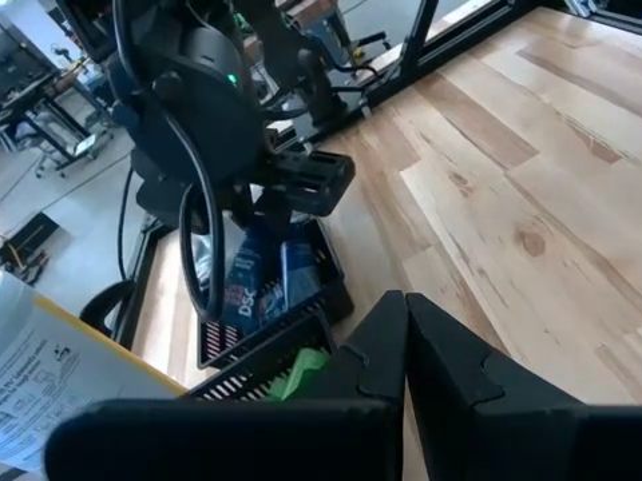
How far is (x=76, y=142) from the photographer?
5290 millimetres

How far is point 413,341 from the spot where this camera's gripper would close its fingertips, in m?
0.025

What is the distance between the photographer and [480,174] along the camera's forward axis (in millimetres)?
446

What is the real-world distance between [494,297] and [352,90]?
460mm

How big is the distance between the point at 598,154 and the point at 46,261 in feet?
13.984

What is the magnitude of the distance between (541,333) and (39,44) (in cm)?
584.1

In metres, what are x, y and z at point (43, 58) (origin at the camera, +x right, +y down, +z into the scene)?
(-2.916, -1.930, 4.867)

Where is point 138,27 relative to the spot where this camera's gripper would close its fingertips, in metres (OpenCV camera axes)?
(-0.113, -0.128, 0.121)

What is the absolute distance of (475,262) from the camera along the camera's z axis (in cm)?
37.4

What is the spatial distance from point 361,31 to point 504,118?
3.300 meters

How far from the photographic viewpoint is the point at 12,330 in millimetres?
302

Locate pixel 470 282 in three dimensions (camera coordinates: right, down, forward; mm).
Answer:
(129, 36, 362)

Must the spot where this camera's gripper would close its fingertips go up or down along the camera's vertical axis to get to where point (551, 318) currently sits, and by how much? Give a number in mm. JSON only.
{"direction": "down", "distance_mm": 37}

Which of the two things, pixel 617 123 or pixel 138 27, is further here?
pixel 617 123

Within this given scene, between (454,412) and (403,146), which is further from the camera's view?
(403,146)

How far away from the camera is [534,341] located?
0.297m

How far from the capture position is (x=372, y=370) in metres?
0.065

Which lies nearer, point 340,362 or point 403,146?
point 340,362

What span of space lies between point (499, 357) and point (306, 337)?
0.311 m

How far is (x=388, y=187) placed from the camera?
52.2 cm

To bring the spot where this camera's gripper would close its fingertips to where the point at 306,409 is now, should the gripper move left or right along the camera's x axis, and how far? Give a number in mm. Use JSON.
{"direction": "left", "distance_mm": 22}

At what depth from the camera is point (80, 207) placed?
172.29 inches

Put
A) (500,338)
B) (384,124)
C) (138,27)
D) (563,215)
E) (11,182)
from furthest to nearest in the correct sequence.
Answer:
(11,182) → (384,124) → (563,215) → (500,338) → (138,27)

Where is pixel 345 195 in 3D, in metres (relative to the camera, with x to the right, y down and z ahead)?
(0.033, -0.057, 0.559)

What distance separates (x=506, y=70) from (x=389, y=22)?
3219mm

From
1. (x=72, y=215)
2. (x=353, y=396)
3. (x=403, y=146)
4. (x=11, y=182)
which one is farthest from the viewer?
(x=11, y=182)

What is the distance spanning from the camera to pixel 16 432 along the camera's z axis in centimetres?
30.7
